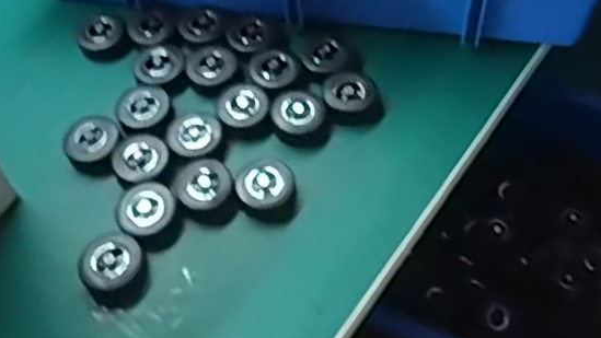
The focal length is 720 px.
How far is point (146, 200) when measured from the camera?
45.3 cm

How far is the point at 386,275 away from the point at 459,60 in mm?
170

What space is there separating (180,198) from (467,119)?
21.7 cm

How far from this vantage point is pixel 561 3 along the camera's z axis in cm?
46.4

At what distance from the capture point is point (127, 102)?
494 mm

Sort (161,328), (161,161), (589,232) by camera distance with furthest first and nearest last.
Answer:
(589,232) > (161,161) > (161,328)

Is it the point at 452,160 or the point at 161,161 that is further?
the point at 452,160

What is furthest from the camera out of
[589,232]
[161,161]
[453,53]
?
[589,232]

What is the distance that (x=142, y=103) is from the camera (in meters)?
0.497

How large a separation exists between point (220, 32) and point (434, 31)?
0.508 ft

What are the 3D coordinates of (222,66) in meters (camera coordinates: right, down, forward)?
(-0.055, -0.073, 0.512)

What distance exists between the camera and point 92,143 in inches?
19.02

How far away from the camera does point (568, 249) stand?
690 mm

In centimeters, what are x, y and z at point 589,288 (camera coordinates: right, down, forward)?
(26.6, 10.9, 66.5)

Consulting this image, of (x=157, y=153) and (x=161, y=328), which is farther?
(x=157, y=153)

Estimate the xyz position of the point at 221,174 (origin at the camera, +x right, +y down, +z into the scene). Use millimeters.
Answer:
(-50, 3, 461)

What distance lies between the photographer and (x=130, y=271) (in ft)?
1.415

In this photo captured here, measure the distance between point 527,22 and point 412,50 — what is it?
8.3 centimetres

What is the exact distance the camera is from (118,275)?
0.429m

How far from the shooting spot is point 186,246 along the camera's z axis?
453 mm

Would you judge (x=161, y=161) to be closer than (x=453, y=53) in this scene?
Yes

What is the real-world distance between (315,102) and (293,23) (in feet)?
0.251

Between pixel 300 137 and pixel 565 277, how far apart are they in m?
0.329
